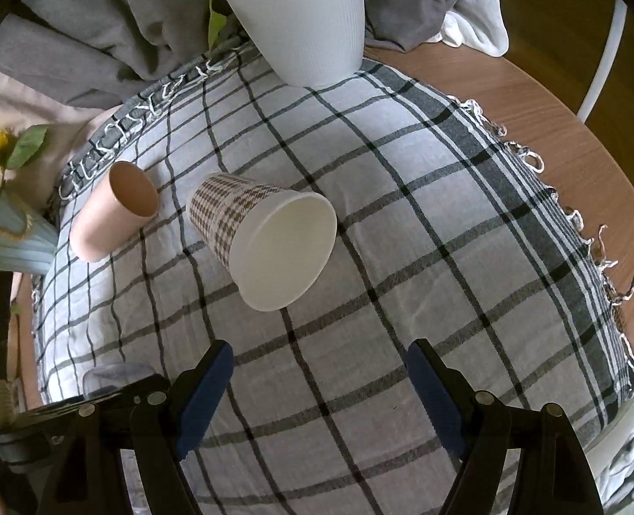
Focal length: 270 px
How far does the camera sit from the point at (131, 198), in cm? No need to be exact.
I'd estimate 23cm.
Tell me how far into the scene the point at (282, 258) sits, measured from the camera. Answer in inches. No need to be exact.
6in, roughly.
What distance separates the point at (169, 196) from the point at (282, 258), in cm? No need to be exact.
Approximately 18cm.
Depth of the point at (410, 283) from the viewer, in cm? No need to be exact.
It's roughly 16cm from the lens.
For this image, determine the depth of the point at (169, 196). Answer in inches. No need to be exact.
It's about 10in away.
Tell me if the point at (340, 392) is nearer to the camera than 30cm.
Yes.
